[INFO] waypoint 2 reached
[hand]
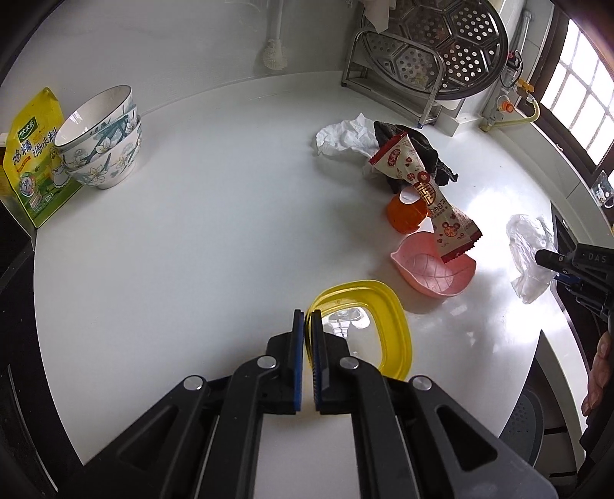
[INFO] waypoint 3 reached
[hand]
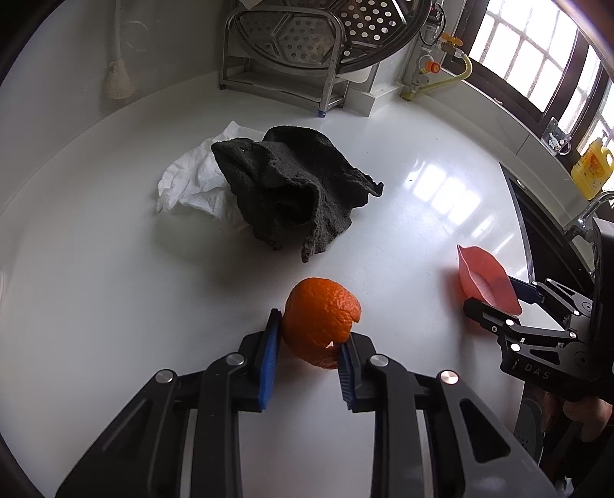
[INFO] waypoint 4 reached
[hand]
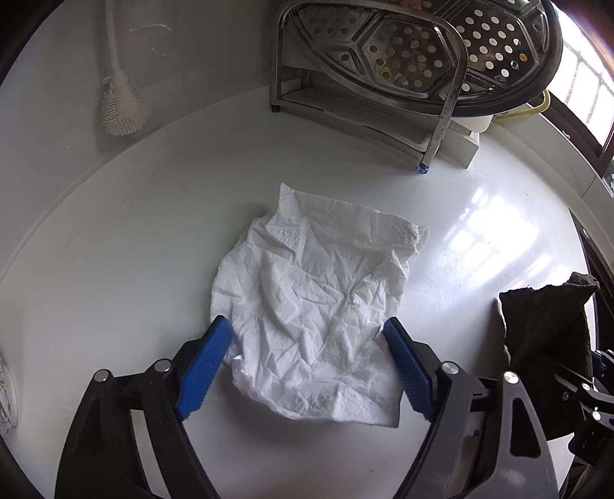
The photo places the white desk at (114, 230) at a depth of 151 mm.
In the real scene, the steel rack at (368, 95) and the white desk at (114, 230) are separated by 275 mm, point to point.
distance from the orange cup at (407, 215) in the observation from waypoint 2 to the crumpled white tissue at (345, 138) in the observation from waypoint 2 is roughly 159 mm
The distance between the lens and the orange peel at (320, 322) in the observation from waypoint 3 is 94 mm.
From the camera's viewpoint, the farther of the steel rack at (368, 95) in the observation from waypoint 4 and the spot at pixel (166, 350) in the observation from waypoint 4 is the steel rack at (368, 95) in the observation from waypoint 4.
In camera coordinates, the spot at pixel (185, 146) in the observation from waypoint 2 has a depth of 257 mm.
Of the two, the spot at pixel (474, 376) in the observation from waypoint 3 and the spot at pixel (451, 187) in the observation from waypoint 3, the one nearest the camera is the spot at pixel (474, 376) in the observation from waypoint 3.
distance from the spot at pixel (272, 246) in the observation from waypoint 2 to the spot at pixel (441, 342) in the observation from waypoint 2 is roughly 168 mm
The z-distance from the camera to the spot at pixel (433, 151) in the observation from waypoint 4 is 196 mm.
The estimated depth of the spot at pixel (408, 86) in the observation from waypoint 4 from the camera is 169 mm.
